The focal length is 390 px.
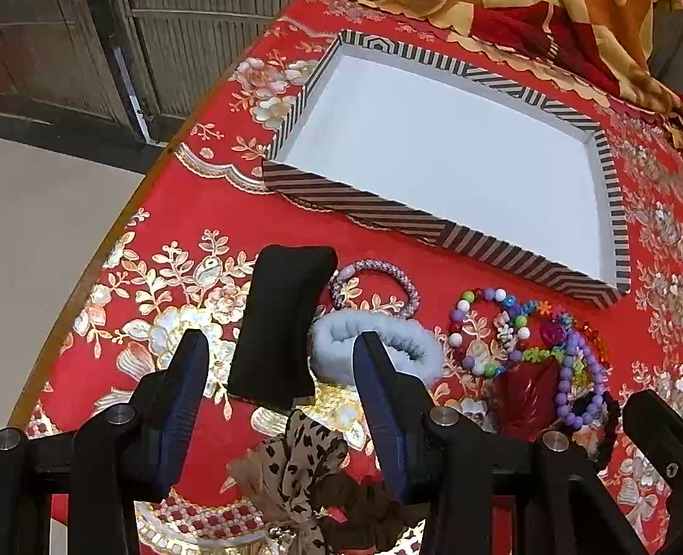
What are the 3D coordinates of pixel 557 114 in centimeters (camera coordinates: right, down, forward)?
(26.1, -18.0, 38.2)

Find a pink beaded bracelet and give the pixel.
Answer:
(372, 275)

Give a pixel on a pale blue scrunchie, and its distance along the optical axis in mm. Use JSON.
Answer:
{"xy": [334, 347], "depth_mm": 223}

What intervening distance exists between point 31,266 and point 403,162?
1350 millimetres

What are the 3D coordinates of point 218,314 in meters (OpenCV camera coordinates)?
(-0.085, 0.026, 0.264)

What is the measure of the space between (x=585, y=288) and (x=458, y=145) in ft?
0.594

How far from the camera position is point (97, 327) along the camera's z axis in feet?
0.785

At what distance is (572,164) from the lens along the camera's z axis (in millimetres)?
375

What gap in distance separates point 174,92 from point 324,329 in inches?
48.93

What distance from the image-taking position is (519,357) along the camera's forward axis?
0.264 meters

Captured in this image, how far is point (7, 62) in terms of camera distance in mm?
1006

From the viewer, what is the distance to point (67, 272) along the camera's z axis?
1.082 m

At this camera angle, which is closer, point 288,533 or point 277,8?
point 288,533

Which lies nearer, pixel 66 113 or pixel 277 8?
pixel 277 8

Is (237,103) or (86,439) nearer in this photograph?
(86,439)

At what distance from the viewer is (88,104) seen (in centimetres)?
117.2

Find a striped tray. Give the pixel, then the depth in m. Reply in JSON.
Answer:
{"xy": [436, 227], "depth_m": 0.284}

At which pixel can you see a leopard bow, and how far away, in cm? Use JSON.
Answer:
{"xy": [302, 475], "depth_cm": 19.0}

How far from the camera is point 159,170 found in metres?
0.296

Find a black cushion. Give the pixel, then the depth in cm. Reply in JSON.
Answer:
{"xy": [281, 323], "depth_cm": 23.3}

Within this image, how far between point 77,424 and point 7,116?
2.091m

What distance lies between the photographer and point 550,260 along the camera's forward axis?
10.61 inches
